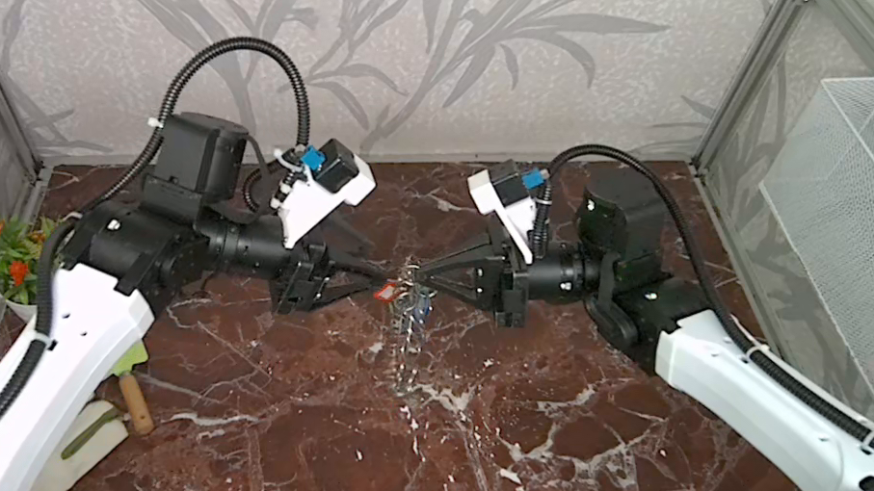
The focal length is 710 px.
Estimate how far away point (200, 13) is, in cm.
106.0
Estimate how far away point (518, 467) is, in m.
0.894
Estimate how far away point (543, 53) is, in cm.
112.8
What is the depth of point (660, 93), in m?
1.198
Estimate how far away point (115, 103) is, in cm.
119.6
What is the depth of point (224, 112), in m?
1.217
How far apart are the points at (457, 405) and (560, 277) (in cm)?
34.6
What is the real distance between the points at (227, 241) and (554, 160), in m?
0.317
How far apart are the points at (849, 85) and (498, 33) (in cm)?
46.3
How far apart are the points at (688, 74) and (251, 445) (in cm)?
90.3
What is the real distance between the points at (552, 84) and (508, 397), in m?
0.530
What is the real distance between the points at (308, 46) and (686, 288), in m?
0.697
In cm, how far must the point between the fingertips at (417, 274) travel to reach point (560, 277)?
13.6
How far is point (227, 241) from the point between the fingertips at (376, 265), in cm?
15.1
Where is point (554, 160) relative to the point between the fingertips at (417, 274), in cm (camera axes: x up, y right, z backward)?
11.1, 12.6, 3.4
